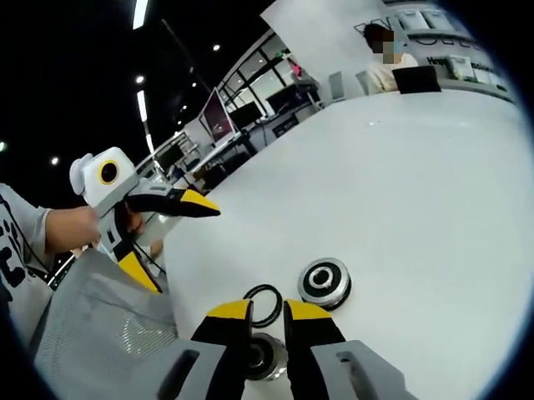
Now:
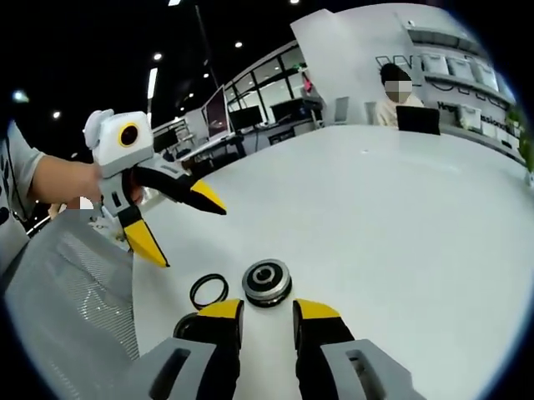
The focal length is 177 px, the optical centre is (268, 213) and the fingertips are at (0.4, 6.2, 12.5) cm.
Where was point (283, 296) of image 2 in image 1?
[344, 296]
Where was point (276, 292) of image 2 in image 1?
[338, 294]
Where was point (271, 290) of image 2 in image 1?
[333, 293]
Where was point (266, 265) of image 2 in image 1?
[321, 266]
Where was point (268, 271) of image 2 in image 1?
[325, 272]
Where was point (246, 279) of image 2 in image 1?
[302, 285]
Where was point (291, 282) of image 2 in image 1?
[350, 281]
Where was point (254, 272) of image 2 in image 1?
[309, 276]
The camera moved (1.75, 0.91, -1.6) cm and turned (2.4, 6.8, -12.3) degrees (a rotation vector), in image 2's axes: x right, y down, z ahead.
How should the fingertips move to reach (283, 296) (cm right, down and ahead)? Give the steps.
In image 1: (344, 296)
Lens distortion: too large to triangulate
Estimated depth ≈ 13.5 cm
Right of the camera ≈ 1.3 cm
Down from the camera ≈ 6.9 cm
From the fingertips = (right, down, depth) − fingertips = (1.3, 6.9, 13.5) − (0.4, 6.2, 12.5) = (0.9, 0.7, 1.0) cm
If I closed now, would that point be between the fingertips? maybe
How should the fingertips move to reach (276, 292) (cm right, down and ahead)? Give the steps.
In image 1: (338, 294)
Lens distortion: too large to triangulate
Estimated depth ≈ 13.1 cm
Right of the camera ≈ 0.7 cm
Down from the camera ≈ 6.3 cm
From the fingertips = (right, down, depth) − fingertips = (0.7, 6.3, 13.1) − (0.4, 6.2, 12.5) = (0.3, 0.1, 0.6) cm
If I closed now, would that point be between the fingertips? maybe
